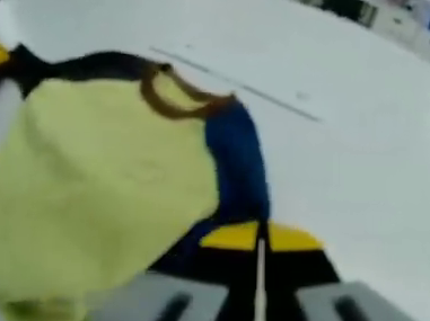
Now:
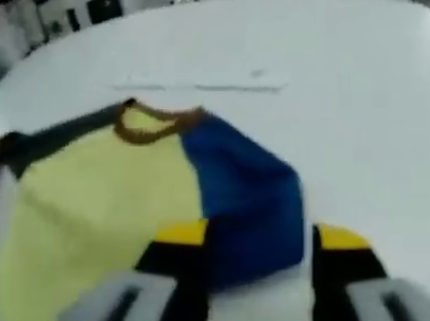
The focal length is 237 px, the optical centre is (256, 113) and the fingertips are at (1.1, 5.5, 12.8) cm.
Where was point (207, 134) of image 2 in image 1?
[230, 127]
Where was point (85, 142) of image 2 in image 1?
[107, 87]
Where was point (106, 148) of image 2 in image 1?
[128, 105]
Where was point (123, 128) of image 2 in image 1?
[151, 92]
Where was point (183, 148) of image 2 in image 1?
[204, 135]
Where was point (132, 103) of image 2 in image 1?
[167, 69]
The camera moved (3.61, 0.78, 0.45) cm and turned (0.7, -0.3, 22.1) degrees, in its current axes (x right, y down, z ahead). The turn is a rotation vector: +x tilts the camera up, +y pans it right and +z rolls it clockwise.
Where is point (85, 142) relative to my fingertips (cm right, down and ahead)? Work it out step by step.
In image 1: (107, 87)
Lens distortion: too large to triangulate
Estimated depth ≈ 24.9 cm
Right of the camera ≈ -22.4 cm
Down from the camera ≈ 3.7 cm
Offset = (right, down, depth) - fingertips = (-22.4, 3.7, 24.9) - (1.1, 5.5, 12.8) = (-23.5, -1.8, 12.1) cm
Is that point where the fingertips would close? no
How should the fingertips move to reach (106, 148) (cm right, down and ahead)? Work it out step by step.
In image 1: (128, 105)
Lens distortion: too large to triangulate
Estimated depth ≈ 23.6 cm
Right of the camera ≈ -17.6 cm
Down from the camera ≈ 4.0 cm
Offset = (right, down, depth) - fingertips = (-17.6, 4.0, 23.6) - (1.1, 5.5, 12.8) = (-18.7, -1.5, 10.8) cm
Is that point where the fingertips would close? no
